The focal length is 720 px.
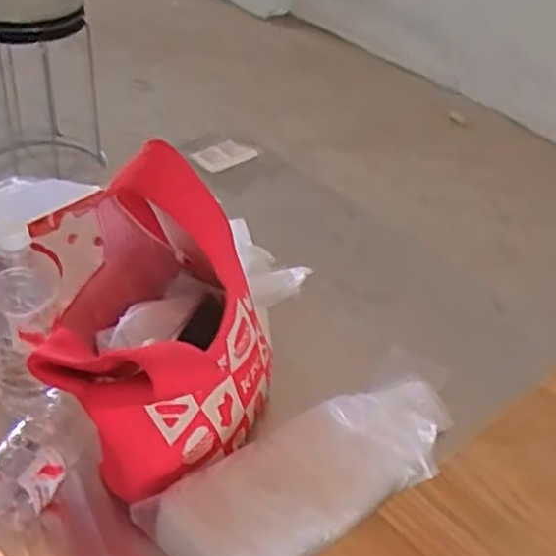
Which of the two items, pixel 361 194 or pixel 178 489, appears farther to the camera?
pixel 361 194

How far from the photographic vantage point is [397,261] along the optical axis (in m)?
0.947

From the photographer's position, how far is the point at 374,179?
6.686 feet

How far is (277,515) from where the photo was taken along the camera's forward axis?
0.612 m

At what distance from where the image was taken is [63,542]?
67.9 centimetres

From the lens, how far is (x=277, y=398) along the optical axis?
0.906 m

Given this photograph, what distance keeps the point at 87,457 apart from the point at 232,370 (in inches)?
7.28

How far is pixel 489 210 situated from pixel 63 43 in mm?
1226

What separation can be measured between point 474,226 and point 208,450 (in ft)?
4.088

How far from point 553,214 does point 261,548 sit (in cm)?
152.9

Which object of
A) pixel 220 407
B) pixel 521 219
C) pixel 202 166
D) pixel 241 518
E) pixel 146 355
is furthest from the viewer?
pixel 521 219

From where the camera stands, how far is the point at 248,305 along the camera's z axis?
718mm

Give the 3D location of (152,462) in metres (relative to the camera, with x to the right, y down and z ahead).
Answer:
(-0.111, 0.163, 0.628)

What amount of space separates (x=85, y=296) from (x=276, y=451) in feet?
0.776

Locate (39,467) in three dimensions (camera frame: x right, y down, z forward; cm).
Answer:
(-21.1, 16.8, 63.0)

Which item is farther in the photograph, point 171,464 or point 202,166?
point 202,166

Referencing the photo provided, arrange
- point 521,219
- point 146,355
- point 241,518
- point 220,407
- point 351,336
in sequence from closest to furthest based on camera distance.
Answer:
1. point 146,355
2. point 241,518
3. point 220,407
4. point 351,336
5. point 521,219

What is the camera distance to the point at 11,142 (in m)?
2.385

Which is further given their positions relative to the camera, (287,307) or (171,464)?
(287,307)

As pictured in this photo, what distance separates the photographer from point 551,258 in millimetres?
1715

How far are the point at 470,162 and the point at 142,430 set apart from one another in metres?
1.758

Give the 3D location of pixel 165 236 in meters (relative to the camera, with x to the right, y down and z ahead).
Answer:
(-0.111, -0.040, 0.716)

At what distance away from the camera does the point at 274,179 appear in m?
1.162
